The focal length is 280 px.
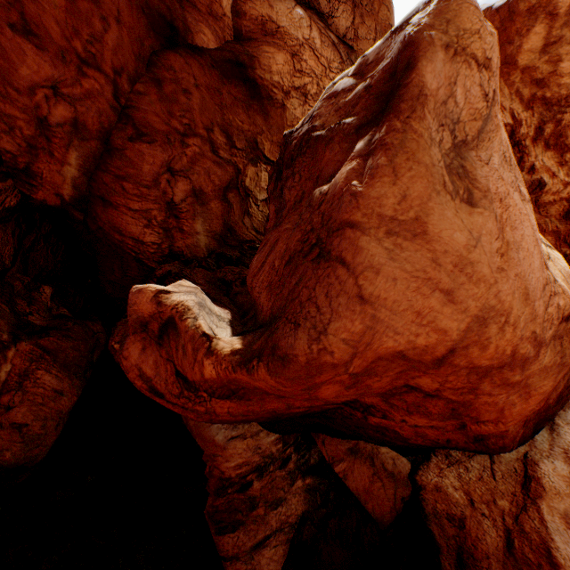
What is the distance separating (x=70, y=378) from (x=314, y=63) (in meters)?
18.7

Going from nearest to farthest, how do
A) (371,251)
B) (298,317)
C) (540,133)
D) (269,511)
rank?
(371,251) → (298,317) → (269,511) → (540,133)

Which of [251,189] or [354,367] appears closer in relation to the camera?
[354,367]

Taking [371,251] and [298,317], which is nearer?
[371,251]

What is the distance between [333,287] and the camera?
3867 millimetres

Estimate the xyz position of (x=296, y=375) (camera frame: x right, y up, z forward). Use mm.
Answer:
(149, -1214, 3826)

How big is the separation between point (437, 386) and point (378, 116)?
4796 mm

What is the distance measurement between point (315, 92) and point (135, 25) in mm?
7946

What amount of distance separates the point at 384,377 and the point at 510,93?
711 inches

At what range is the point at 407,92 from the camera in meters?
4.41

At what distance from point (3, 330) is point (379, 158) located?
15454 millimetres

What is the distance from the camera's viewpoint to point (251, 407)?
5.96 m

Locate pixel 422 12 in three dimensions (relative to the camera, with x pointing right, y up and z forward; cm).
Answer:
(250, 495, 519)

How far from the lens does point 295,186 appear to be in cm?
611

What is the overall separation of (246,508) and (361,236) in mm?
11592

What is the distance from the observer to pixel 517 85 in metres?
14.3

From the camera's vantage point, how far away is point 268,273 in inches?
214

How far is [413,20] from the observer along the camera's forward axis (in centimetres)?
507

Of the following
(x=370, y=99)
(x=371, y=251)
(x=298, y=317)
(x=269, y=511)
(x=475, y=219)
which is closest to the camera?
(x=371, y=251)

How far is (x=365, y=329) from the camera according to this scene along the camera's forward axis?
3666 mm

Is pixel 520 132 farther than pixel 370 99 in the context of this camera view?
Yes

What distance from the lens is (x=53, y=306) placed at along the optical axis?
49.3 feet

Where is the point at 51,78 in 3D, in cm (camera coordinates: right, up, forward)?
(-859, 758, 1048)
